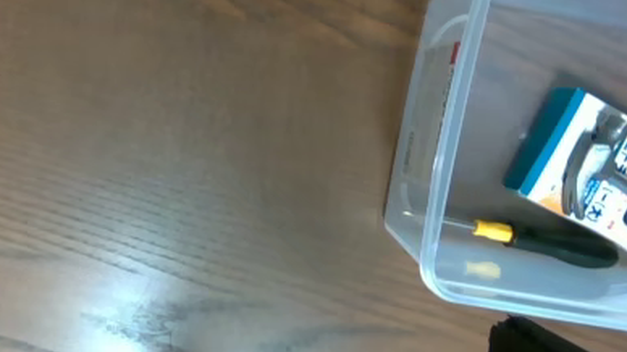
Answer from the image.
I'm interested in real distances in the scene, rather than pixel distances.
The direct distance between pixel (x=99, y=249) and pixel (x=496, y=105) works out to 285 mm.
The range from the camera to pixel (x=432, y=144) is 302 mm.
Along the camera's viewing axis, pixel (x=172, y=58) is 326 mm out.
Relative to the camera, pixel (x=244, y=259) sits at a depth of 354 mm.
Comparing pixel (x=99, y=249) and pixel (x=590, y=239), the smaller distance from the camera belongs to pixel (x=99, y=249).
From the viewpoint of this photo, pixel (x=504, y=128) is 379 mm away.
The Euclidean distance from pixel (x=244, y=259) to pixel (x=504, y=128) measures 199 mm.
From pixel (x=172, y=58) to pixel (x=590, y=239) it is 312 mm.
